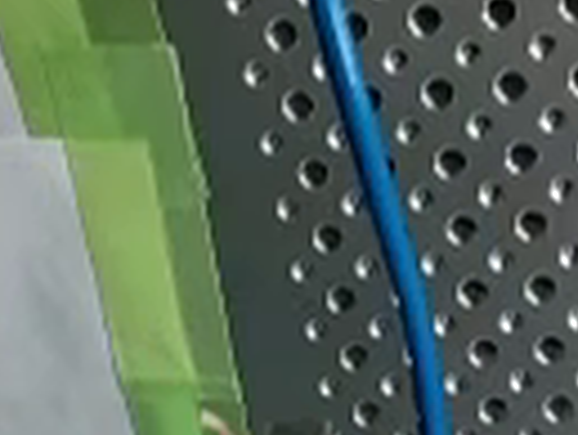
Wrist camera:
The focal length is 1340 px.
Prompt: How far is the point at (436, 78) from me, looking through this camera?
a) 362 mm
b) 980 mm
c) 596 mm
Response: a

Prompt: What's the range from the camera to the point at (190, 257)?
a) 409 mm
b) 1259 mm
c) 718 mm
Response: a

Prompt: Verify: the point at (118, 69) has smaller depth from the camera than the point at (42, 414).
a) Yes
b) No
Response: a

